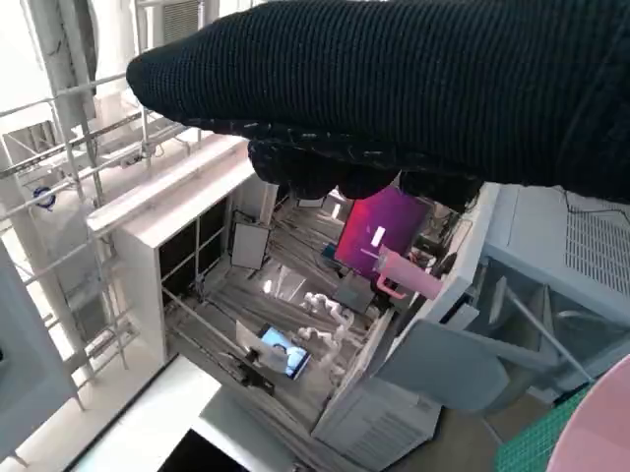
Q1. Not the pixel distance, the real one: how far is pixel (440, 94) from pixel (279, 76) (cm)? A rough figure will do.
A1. 3

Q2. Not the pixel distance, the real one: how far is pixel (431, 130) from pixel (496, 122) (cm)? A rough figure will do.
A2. 1

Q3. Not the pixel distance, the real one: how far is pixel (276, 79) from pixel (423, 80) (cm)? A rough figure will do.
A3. 3

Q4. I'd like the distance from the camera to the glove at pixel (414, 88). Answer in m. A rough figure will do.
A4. 0.06

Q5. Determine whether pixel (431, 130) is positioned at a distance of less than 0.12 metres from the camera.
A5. yep

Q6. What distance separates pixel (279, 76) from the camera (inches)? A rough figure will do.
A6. 3

